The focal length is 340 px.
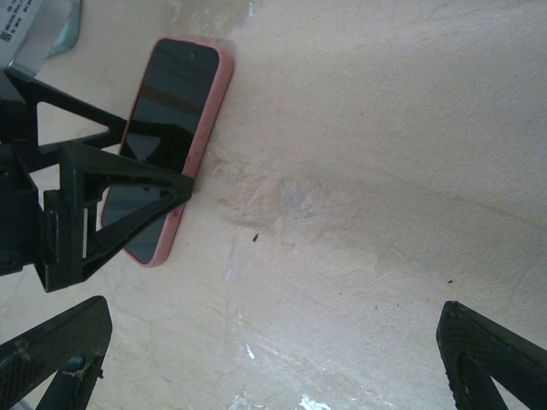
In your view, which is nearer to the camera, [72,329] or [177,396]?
[72,329]

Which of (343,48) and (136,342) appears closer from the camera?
(343,48)

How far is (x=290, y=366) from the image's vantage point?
17.0 cm

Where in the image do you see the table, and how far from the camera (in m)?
[384, 128], 0.156 m

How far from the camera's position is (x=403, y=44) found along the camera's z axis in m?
0.154

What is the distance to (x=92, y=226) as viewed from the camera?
16.0cm

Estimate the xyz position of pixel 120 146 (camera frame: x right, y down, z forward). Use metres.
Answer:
(-0.118, -0.044, 0.262)

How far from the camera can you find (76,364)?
0.086 m

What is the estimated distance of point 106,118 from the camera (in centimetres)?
23.6

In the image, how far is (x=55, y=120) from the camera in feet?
1.071

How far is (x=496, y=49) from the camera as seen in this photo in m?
0.135

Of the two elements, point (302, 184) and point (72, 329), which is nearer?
point (72, 329)

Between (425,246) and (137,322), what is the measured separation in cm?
19.6

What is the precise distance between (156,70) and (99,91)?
0.290ft

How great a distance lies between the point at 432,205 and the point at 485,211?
0.064 ft

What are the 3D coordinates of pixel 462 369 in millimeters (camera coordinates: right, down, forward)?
(48, 41, 83)

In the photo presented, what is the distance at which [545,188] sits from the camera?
0.122 meters

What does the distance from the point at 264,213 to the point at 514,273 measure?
115mm
